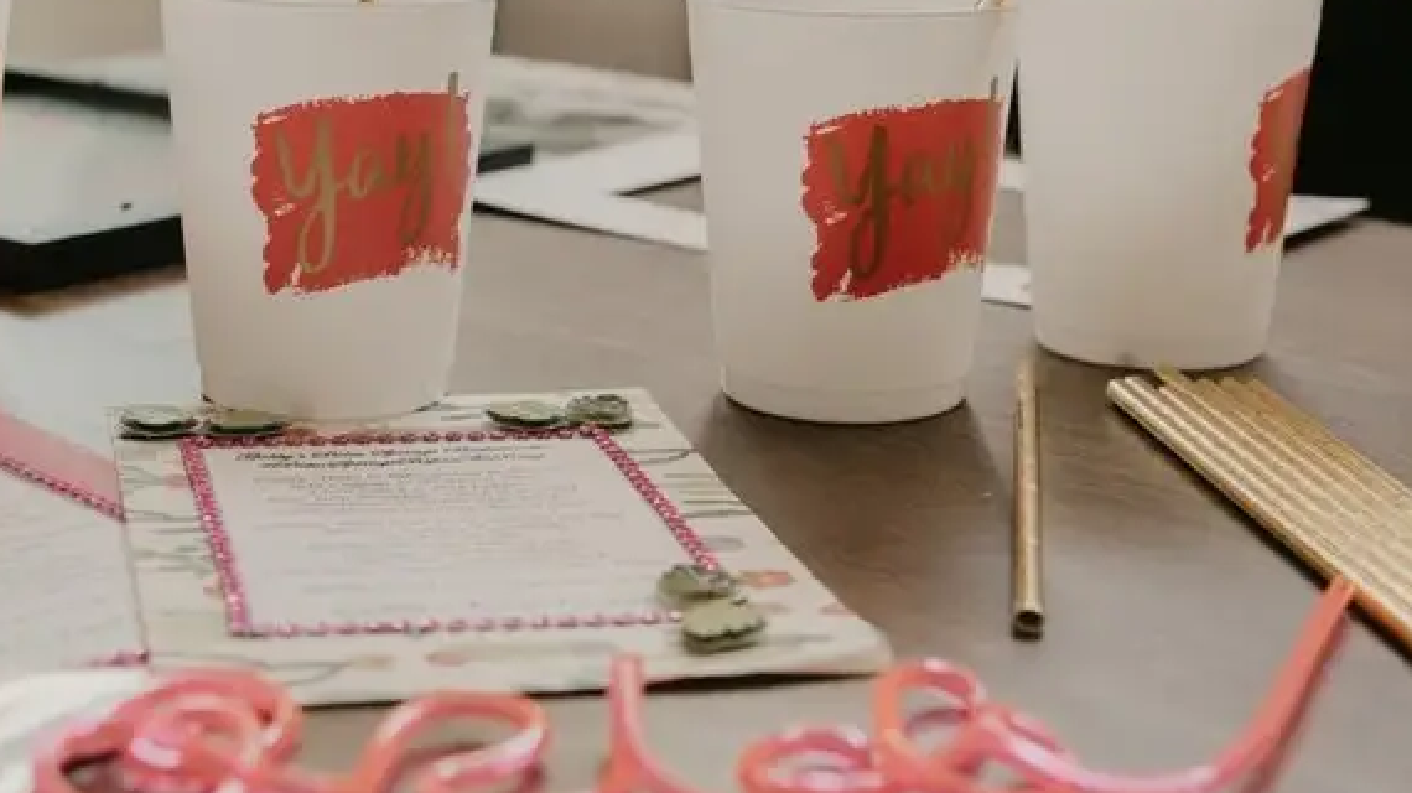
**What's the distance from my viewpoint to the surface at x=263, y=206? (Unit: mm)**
It's about 873 mm away.

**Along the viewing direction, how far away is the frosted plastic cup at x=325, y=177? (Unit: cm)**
Approximately 87.1 cm.

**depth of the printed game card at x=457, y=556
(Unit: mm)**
The depth is 784 mm.

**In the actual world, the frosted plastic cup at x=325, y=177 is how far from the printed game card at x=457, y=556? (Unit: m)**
About 0.127 m.

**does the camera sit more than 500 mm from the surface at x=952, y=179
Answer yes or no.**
Yes

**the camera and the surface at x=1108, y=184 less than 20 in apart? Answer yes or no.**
No

